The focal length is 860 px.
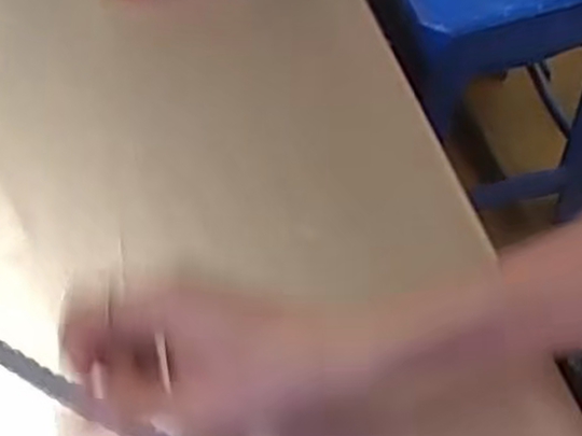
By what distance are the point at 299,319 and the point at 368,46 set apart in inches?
9.67

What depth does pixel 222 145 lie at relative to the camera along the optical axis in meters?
0.530

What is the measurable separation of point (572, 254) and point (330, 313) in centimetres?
10.9

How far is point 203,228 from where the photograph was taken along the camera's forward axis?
49.2 centimetres

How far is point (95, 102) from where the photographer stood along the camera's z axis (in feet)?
1.753

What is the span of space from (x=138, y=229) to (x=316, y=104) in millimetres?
137

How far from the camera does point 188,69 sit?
554 mm

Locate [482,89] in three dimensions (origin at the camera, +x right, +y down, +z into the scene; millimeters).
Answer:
(280, -188, 1328)

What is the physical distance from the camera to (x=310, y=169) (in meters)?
0.522

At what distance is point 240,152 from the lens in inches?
20.81

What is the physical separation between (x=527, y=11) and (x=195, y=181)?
0.530 m

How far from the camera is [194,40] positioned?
0.561 m

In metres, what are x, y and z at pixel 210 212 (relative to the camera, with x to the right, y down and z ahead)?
(-0.048, -0.003, 0.503)

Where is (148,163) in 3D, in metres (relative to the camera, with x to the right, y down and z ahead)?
(-0.087, -0.033, 0.520)

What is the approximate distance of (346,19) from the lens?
576 mm

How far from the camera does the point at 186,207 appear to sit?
19.89 inches
